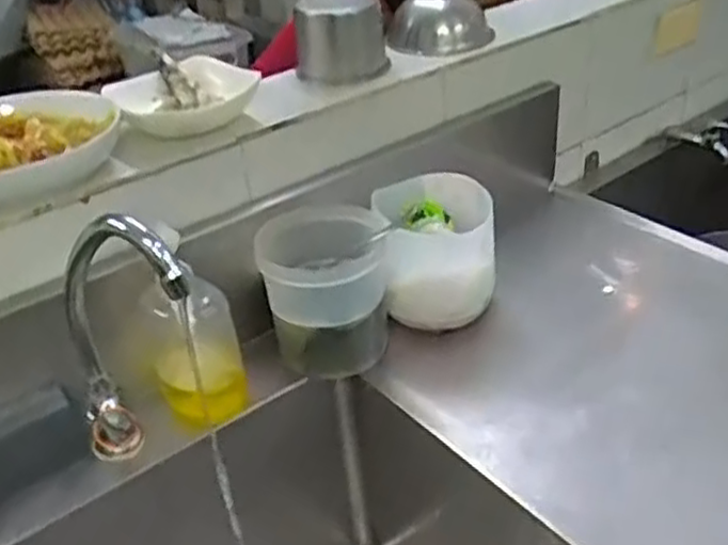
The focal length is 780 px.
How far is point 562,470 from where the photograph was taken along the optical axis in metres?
0.737

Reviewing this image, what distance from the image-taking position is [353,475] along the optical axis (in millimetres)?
1029

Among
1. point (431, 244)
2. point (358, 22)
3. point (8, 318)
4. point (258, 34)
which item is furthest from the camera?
point (258, 34)

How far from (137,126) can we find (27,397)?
0.986 ft

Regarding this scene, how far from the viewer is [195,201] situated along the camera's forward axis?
899mm

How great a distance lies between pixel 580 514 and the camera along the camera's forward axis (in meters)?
0.690

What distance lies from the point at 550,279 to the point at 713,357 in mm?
220

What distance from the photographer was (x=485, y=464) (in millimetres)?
745

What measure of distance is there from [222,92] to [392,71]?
0.211 metres

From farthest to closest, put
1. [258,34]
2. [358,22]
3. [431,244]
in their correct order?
1. [258,34]
2. [358,22]
3. [431,244]

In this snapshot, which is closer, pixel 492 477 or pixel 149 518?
pixel 492 477

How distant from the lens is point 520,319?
0.980 meters

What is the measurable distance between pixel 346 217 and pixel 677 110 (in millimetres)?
715

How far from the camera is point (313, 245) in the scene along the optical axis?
92.3cm

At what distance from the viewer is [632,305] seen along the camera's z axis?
3.180 ft

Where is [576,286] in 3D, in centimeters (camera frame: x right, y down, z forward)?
(27.4, 1.8, 98.5)

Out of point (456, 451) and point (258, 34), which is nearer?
point (456, 451)

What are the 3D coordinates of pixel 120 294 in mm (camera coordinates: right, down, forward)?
(-282, 26, 929)

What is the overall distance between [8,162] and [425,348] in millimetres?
491

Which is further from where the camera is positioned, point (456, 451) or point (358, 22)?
point (358, 22)

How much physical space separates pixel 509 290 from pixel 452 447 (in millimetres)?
270

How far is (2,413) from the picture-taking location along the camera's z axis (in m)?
0.748

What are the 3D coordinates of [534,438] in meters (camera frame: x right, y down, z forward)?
(0.170, 0.166, 0.768)
